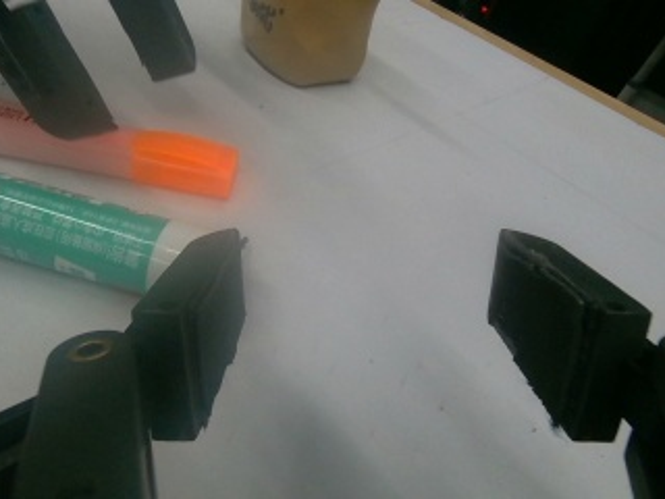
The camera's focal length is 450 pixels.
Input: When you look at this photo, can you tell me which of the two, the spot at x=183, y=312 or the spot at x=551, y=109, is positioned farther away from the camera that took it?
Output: spot at x=551, y=109
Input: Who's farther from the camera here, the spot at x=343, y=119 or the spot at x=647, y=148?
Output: spot at x=647, y=148
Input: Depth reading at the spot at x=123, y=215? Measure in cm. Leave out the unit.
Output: 13.7
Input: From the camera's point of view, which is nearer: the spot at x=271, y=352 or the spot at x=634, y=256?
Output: spot at x=271, y=352
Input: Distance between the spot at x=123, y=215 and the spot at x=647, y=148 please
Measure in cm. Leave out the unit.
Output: 35.0
